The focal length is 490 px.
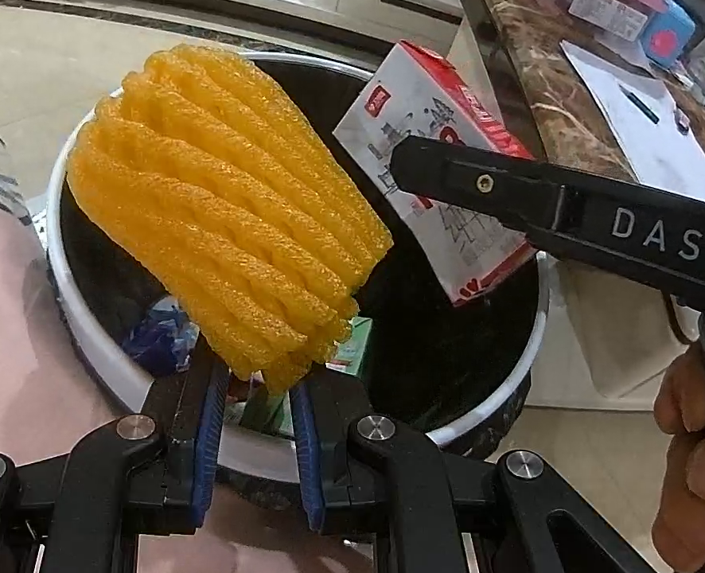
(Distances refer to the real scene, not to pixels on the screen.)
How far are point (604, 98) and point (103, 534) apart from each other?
525 mm

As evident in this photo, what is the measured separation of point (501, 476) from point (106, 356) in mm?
102

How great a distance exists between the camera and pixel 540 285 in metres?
0.191

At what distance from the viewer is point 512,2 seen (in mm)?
510

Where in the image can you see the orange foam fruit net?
(220, 214)

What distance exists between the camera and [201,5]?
1.056m

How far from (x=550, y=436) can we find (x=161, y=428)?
745 millimetres

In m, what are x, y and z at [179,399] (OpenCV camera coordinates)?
(-0.031, 0.022, 0.086)

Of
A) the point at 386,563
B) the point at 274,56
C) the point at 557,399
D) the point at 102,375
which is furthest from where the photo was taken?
the point at 557,399

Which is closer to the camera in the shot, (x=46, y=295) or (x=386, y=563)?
(x=386, y=563)

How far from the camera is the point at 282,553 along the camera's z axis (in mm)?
147

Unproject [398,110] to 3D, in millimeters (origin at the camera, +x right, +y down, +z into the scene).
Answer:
(17, -60, 161)

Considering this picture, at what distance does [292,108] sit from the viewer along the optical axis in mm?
103

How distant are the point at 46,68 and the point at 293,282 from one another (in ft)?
3.733

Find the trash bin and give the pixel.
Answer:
(483, 389)

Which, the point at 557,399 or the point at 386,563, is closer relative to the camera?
the point at 386,563

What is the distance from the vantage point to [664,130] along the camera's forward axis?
1.465 feet

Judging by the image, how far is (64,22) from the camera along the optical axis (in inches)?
37.63

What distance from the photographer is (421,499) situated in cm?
6.8
